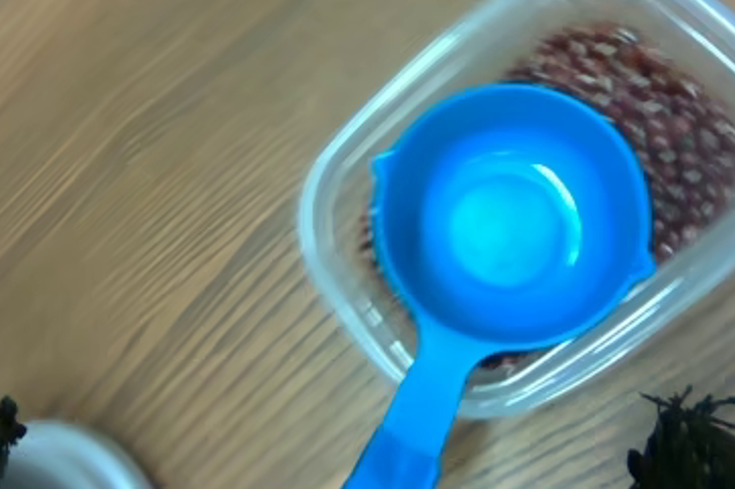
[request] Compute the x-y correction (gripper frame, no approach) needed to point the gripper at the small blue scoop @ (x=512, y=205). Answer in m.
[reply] right: 0.069 m; down: 0.035 m
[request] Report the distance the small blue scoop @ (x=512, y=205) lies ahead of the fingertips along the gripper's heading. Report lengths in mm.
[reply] ~158 mm
